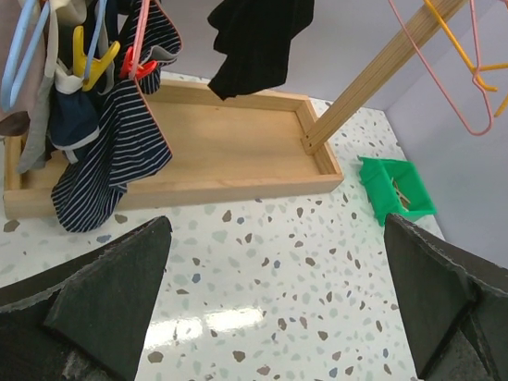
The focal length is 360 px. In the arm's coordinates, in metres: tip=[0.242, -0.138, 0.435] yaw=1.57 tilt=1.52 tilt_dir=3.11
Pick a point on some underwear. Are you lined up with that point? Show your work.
Underwear: at (265, 17)
Going straight down, the gripper lands at: (122, 371)
Error right in the image ≈ 0.030 m
Error up in the image ≈ 0.365 m
Image right, in the arm's axes = (cos(yaw), sin(yaw)) = (cos(1.57), sin(1.57)) = (0.001, 1.000)
Image up, in the arm's axes = (-sin(yaw), cos(yaw)) = (-1.000, 0.001)
Move = error right × image right + error up × image up = 0.030 × (0.001, 1.000) + 0.365 × (-1.000, 0.001) = (-0.365, 0.030) m
Goal = tip + move = (0.242, -0.138) + (-0.365, 0.030) = (-0.123, -0.108) m
Distance to move = √((-0.365)² + 0.030²) = 0.366 m
Lined up (within 0.02 m)? 0.366 ≥ 0.02, so no
